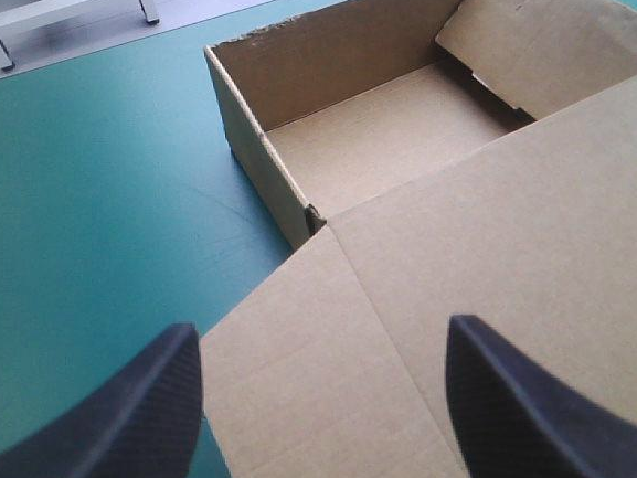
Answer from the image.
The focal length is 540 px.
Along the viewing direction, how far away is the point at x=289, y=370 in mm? 223
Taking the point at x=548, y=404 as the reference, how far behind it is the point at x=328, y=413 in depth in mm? 132
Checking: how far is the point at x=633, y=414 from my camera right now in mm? 213
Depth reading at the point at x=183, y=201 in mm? 436
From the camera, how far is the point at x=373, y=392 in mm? 218
